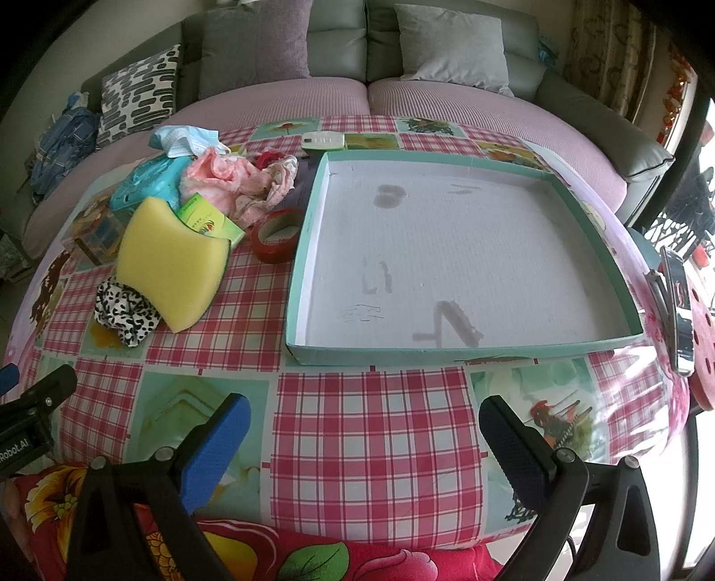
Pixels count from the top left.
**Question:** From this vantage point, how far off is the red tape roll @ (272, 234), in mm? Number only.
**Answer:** 238

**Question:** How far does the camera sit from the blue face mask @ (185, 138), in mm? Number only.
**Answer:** 168

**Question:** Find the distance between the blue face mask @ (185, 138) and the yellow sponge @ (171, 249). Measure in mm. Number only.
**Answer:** 114

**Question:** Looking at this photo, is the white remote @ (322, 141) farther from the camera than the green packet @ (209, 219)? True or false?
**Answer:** True.

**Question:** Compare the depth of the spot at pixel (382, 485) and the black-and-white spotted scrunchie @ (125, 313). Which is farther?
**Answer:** black-and-white spotted scrunchie @ (125, 313)

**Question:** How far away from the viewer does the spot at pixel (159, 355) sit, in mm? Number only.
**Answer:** 175

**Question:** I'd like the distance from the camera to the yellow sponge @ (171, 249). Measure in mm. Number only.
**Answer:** 155

